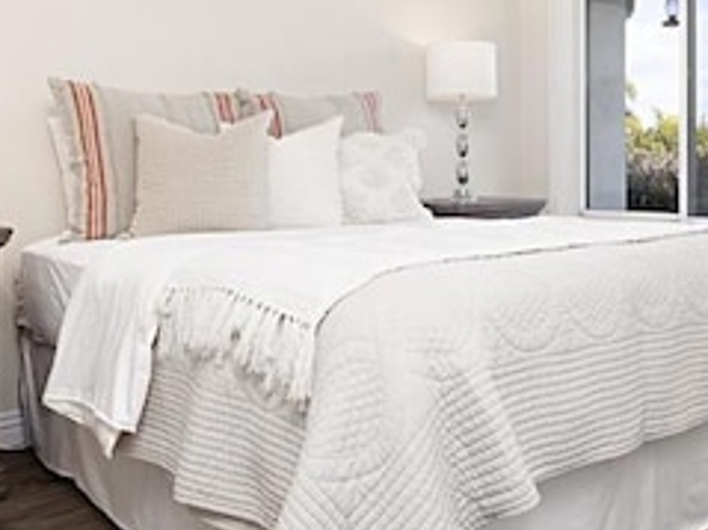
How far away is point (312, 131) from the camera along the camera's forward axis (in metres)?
3.19

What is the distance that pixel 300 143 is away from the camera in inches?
123

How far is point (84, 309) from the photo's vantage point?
95.2 inches

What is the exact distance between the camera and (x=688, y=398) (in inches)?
79.6

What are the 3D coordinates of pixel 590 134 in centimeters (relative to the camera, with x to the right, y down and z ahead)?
(135, -73, 466)

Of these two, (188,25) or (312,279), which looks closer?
(312,279)

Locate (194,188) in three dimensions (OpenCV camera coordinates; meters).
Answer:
(-0.49, -0.26, 2.89)

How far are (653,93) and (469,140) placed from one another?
104 centimetres

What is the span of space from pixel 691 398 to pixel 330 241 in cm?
102

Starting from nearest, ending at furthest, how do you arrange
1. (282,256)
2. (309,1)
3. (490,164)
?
(282,256) → (309,1) → (490,164)

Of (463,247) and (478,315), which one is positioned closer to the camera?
(478,315)

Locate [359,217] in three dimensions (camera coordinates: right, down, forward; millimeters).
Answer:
(39, -182, 3211)

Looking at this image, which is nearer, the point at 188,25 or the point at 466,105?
the point at 188,25

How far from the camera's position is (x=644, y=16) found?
14.2ft

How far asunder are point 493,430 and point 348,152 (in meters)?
1.90

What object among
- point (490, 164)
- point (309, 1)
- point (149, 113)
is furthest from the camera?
point (490, 164)

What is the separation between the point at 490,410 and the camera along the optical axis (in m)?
1.56

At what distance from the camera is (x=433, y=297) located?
64.8 inches

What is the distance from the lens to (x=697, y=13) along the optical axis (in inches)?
159

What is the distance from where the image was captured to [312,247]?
218 cm

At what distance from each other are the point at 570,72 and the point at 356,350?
11.7 feet

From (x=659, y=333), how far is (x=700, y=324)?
19 centimetres

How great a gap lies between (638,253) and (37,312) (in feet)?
6.19
